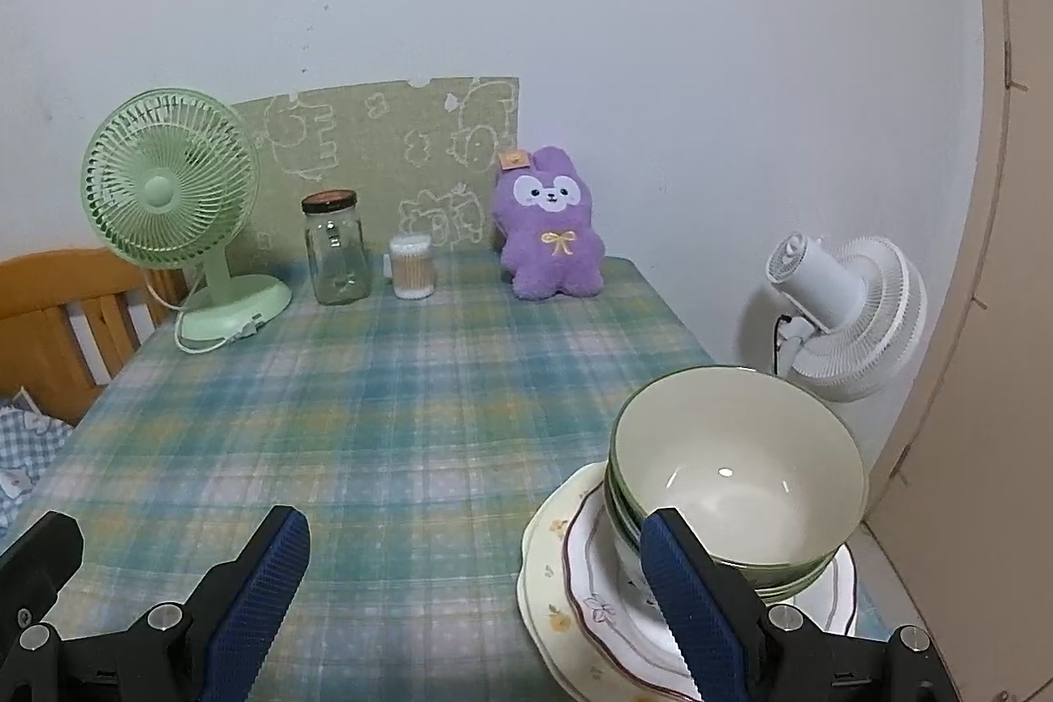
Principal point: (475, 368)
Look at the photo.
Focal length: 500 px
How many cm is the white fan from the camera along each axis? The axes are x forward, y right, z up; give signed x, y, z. (58.8, 58.4, 12.4)
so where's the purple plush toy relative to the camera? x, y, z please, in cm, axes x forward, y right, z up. (60.0, 9.6, 15.5)
